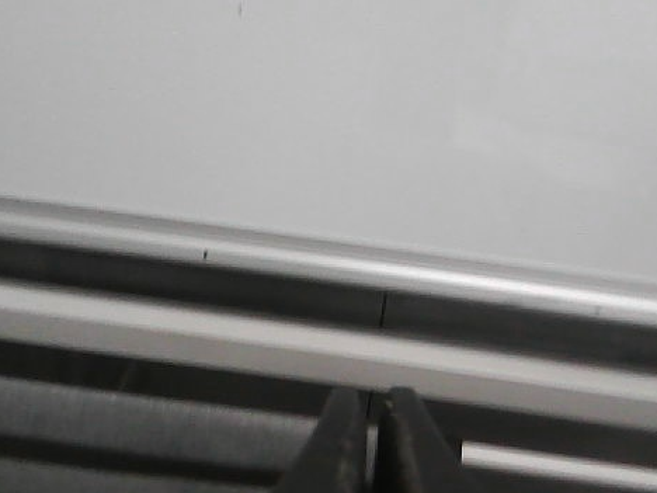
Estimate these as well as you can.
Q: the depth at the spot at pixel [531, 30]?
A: 9.2 in.
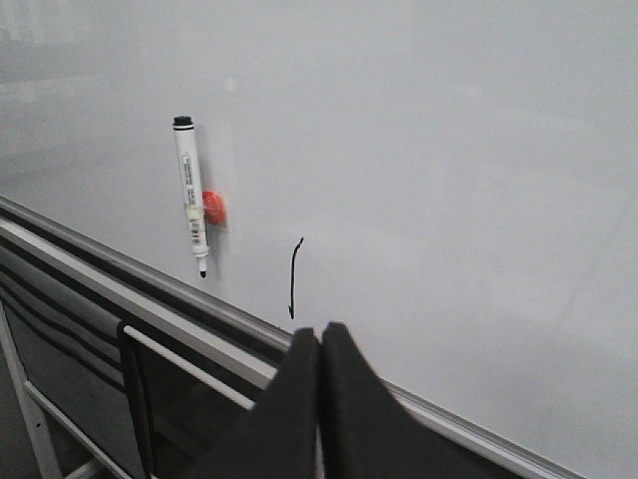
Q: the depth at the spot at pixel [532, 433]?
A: 11.6 in.
